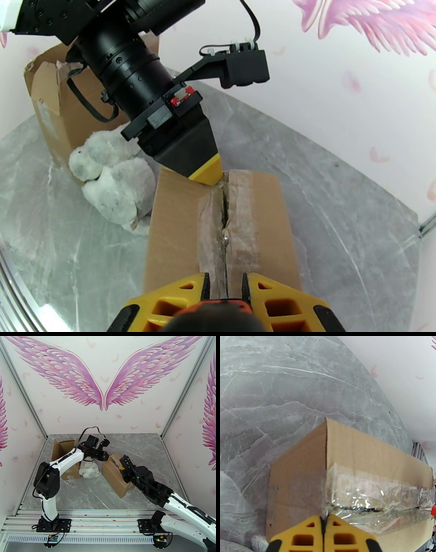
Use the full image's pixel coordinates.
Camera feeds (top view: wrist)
estimated depth of pixel (331, 288) - 32.2 cm
estimated depth of the white plush toy seen at (111, 183) - 27.1 cm
estimated depth of the taped cardboard box seen at (261, 218) - 20.4 cm
